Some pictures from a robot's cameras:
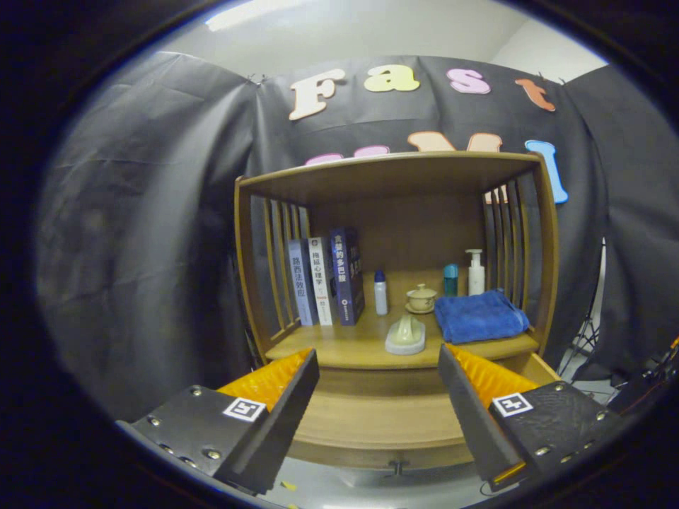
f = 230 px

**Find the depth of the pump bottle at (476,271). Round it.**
roughly 52 centimetres

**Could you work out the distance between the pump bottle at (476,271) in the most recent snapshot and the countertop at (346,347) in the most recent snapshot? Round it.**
roughly 39 centimetres

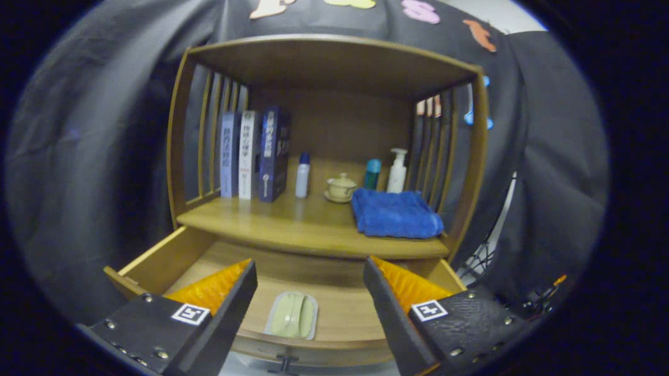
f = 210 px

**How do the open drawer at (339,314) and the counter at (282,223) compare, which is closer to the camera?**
the open drawer

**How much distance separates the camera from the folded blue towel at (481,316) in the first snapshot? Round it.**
roughly 36 centimetres

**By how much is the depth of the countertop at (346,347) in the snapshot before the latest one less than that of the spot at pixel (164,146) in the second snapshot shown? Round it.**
12 centimetres

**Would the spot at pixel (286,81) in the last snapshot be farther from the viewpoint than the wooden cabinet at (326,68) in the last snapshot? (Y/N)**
Y

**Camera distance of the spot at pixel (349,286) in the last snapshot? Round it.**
roughly 36 centimetres

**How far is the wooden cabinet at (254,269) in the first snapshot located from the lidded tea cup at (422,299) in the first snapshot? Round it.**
roughly 40 centimetres

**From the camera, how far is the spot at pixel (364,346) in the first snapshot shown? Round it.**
roughly 42 centimetres

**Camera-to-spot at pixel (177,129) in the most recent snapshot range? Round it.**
roughly 27 centimetres

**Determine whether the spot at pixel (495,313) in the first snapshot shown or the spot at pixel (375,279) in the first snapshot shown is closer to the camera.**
the spot at pixel (495,313) in the first snapshot shown

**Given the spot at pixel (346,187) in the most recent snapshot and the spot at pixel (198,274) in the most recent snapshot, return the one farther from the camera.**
the spot at pixel (346,187) in the most recent snapshot

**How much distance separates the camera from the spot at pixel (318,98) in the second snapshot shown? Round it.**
roughly 57 centimetres

